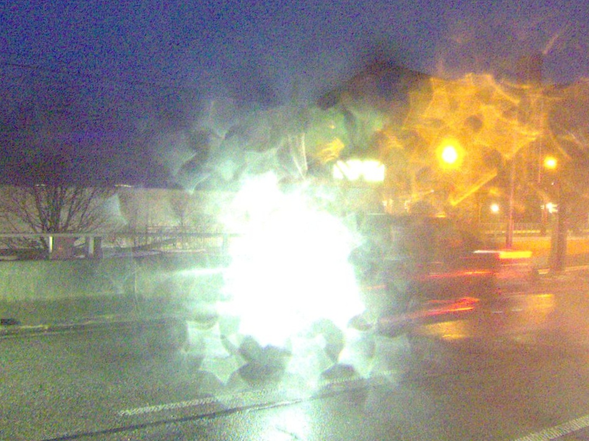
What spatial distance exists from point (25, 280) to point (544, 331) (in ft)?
22.0

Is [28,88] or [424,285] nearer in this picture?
[424,285]

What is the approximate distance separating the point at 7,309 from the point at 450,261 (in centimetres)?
544

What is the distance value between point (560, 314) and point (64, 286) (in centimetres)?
721

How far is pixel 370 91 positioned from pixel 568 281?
15.0 metres

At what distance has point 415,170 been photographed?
39.1 m

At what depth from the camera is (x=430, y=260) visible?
7532 millimetres

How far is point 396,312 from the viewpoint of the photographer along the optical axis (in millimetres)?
7173

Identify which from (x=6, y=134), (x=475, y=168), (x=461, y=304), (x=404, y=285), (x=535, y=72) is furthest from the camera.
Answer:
(x=6, y=134)

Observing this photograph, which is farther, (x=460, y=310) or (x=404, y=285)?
(x=460, y=310)

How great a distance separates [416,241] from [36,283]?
4834 millimetres

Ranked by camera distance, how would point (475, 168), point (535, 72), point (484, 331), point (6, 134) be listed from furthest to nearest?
1. point (6, 134)
2. point (475, 168)
3. point (535, 72)
4. point (484, 331)

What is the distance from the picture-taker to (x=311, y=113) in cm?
2763

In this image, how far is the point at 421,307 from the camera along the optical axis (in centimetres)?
741

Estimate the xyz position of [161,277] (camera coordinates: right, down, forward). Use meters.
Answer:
(-1.93, 0.79, 8.67)

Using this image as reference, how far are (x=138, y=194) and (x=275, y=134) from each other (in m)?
27.8

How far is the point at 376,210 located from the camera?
139ft

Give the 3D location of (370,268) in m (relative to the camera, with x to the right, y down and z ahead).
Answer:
(0.81, 0.51, 6.98)

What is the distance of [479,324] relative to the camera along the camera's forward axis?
8.61 m

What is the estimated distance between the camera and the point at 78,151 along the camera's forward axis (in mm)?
28797

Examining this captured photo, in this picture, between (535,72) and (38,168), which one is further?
(38,168)

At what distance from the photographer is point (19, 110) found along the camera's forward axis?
27.3m

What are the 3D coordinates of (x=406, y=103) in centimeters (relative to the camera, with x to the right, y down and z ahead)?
(511, -527, 2967)
